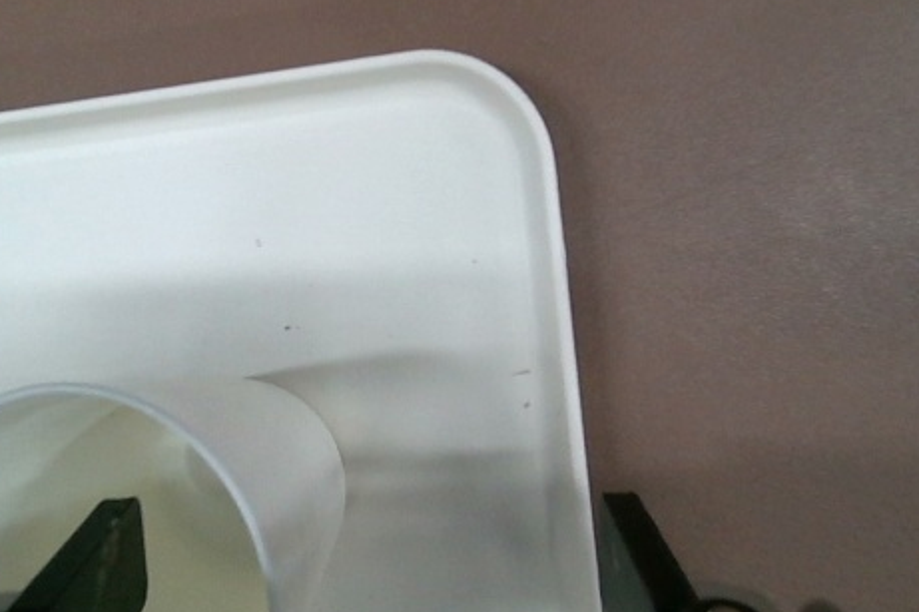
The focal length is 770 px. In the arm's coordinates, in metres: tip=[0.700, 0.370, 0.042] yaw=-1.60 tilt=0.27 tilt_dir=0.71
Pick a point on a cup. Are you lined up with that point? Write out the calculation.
Cup: at (228, 461)
Where the gripper would land: (409, 462)
Offset right in the picture ≈ -0.019 m
Offset up in the picture ≈ 0.015 m
Picture right, in the arm's axes = (cos(yaw), sin(yaw)) = (cos(-1.60), sin(-1.60)) = (-0.029, -1.000)
Picture up, in the arm's axes = (-sin(yaw), cos(yaw)) = (1.000, -0.029)
Move = offset right × picture right + offset up × picture up = -0.019 × (-0.029, -1.000) + 0.015 × (1.000, -0.029) = (0.016, 0.019) m
Target = tip + move = (0.700, 0.370) + (0.016, 0.019) = (0.716, 0.389) m
Length of the move = √(0.016² + 0.019²) = 0.025 m
Lined up (within 0.02 m)? 0.025 ≥ 0.02, so no
